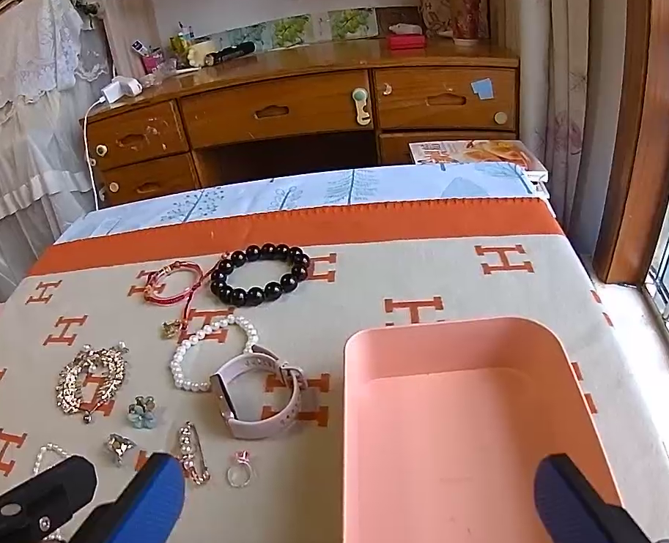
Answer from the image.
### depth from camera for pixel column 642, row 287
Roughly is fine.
821mm

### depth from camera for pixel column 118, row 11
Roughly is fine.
1190mm

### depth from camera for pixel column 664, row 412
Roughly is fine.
578mm

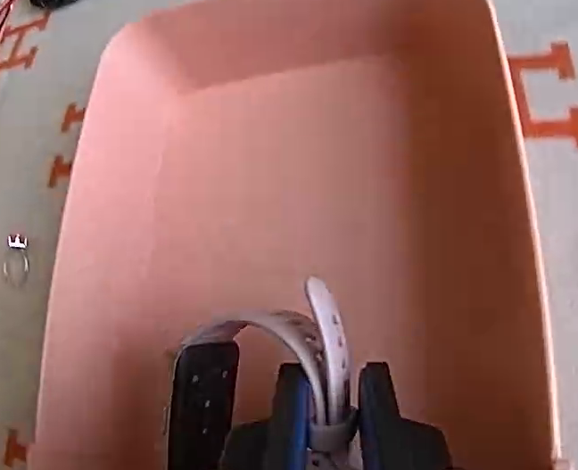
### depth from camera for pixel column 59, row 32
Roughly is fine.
277mm

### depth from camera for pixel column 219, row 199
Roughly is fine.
192mm

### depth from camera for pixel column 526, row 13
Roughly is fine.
179mm

